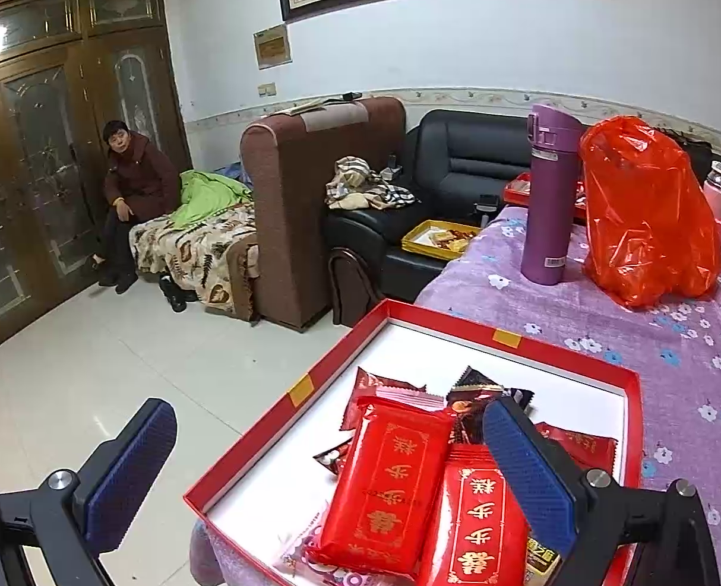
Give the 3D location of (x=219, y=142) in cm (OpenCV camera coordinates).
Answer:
(-117.0, -128.3, 274.7)

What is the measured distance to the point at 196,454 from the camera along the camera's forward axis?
109.3 centimetres

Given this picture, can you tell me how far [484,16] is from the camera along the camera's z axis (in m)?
1.360

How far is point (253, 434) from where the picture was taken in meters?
0.234

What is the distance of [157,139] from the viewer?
259.6cm

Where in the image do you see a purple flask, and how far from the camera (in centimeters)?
(549, 202), 38.9 centimeters

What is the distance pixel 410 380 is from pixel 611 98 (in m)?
1.812

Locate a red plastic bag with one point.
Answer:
[643,213]

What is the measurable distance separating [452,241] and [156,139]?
268.8 centimetres

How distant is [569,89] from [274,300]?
175.4cm

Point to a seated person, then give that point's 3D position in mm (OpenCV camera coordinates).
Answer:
(133, 189), at (-1485, -698, 2021)

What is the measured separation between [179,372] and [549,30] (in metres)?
2.368

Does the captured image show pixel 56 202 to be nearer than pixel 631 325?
No

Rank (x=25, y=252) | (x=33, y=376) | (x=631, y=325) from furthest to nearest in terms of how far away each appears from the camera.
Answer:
(x=25, y=252) → (x=33, y=376) → (x=631, y=325)

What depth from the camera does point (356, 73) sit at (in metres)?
1.887

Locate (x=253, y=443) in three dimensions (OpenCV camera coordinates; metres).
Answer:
(-0.074, 0.106, 0.234)

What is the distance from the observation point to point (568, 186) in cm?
37.4

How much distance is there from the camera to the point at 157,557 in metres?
0.745

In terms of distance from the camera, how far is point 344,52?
6.036 ft

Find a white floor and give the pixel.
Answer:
(159, 360)

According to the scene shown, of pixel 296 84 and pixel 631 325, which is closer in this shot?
pixel 631 325
